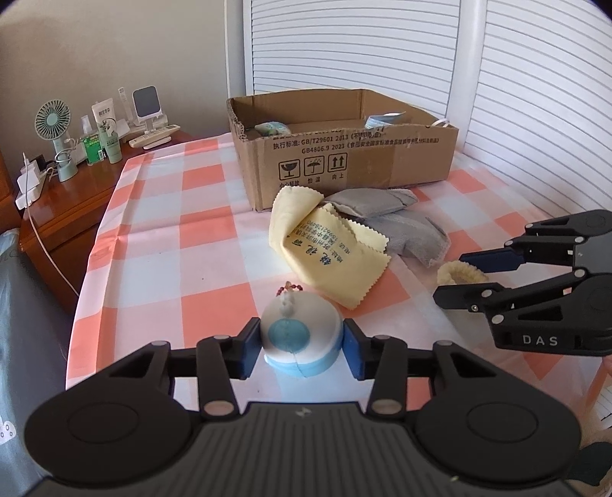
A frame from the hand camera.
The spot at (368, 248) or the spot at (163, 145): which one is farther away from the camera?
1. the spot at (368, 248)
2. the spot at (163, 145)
2.
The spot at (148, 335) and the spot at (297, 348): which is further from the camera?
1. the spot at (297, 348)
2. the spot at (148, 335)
2.
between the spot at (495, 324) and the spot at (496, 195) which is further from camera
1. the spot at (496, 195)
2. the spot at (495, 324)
1.
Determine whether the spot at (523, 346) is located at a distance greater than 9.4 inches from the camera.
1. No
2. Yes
1.
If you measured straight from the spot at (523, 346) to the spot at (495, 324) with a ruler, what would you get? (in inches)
0.8 inches
